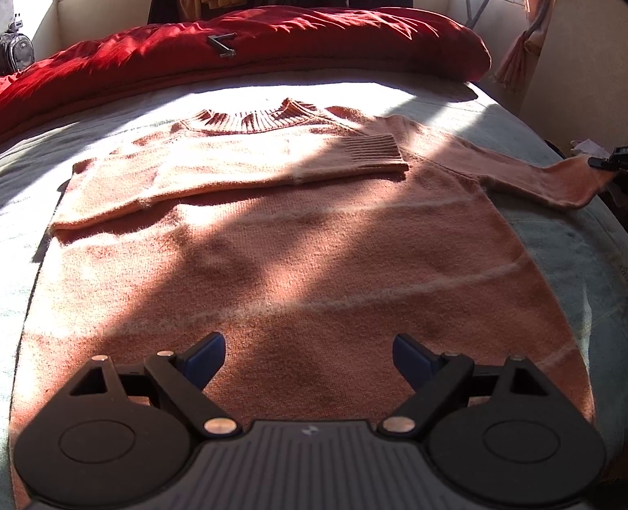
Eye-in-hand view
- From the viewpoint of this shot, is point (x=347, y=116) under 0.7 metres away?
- Yes.
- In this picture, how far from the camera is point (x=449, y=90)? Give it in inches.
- Roughly 25.4 inches.
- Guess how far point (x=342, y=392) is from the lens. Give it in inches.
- Roughly 6.5 inches.
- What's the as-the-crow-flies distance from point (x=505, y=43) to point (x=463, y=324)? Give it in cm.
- Roughly 225.8 centimetres.
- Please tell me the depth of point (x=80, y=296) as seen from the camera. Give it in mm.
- Roughly 191 millimetres.
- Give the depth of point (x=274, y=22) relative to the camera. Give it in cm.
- Roughly 58.2 centimetres.
